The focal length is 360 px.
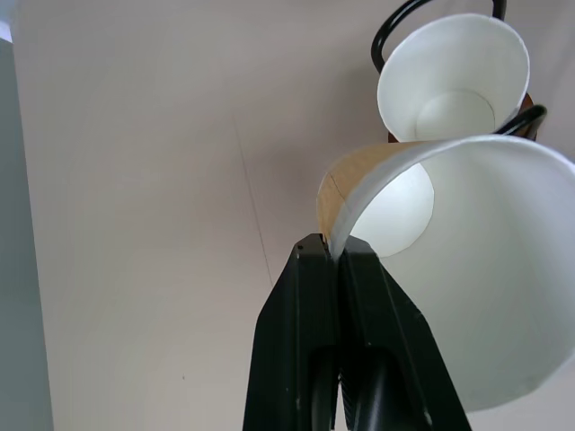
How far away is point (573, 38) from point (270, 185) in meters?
0.247

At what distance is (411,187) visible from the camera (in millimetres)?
157

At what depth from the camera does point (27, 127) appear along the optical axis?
534 mm

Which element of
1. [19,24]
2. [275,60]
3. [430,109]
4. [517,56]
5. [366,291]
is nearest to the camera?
[366,291]

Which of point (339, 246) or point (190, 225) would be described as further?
point (190, 225)

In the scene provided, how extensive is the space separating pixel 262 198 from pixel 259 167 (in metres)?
0.031

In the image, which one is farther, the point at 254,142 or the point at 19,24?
the point at 19,24

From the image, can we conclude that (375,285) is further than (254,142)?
No

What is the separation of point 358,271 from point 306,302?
0.013m

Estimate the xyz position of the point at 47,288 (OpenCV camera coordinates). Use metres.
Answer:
(-0.352, 0.105, 0.513)

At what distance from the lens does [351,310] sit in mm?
65

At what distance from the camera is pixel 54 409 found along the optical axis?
50.2 cm

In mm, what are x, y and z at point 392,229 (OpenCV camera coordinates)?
(47, 5, 161)

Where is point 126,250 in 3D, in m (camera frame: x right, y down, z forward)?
(-0.196, 0.040, 0.430)

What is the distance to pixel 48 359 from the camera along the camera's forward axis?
51.0cm

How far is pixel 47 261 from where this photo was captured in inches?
20.19

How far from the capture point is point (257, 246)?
0.344 m

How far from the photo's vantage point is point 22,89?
21.34 inches

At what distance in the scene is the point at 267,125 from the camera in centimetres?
33.8

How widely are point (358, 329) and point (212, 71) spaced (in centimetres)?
36.3

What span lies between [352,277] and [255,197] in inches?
11.01

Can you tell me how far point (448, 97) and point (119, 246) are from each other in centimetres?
39.1

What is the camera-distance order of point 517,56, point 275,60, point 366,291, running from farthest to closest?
point 275,60
point 517,56
point 366,291
